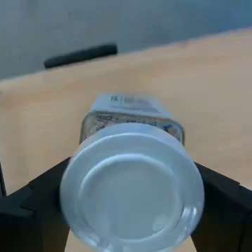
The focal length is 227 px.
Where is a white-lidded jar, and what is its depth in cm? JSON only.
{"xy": [132, 183], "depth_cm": 7.3}
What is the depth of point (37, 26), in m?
1.10
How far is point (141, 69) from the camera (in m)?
0.17
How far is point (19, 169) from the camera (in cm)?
18.6
